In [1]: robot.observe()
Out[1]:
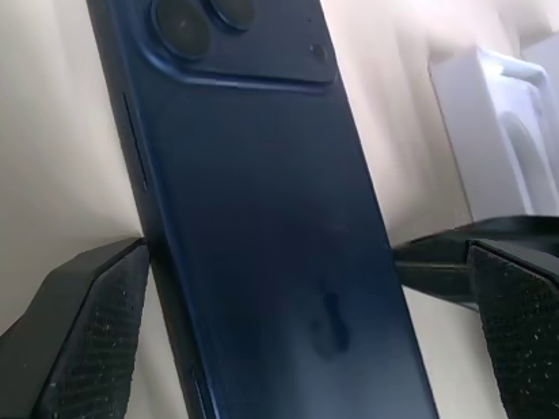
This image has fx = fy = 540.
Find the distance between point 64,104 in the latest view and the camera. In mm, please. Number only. 103
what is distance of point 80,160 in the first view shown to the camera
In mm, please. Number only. 102
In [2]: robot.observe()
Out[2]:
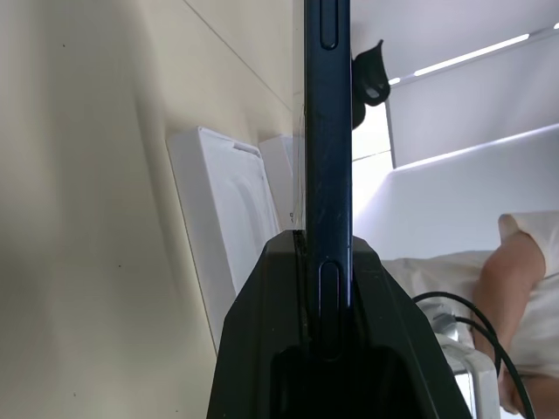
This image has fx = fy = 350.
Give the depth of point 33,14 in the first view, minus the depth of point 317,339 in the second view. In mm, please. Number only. 41
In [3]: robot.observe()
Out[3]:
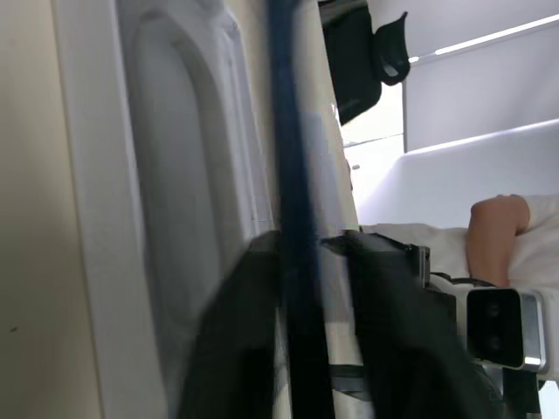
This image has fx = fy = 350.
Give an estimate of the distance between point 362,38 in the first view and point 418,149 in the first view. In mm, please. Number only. 47
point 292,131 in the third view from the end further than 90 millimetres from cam yes
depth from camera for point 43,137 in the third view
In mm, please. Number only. 94
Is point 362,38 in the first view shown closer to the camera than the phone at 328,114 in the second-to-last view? no
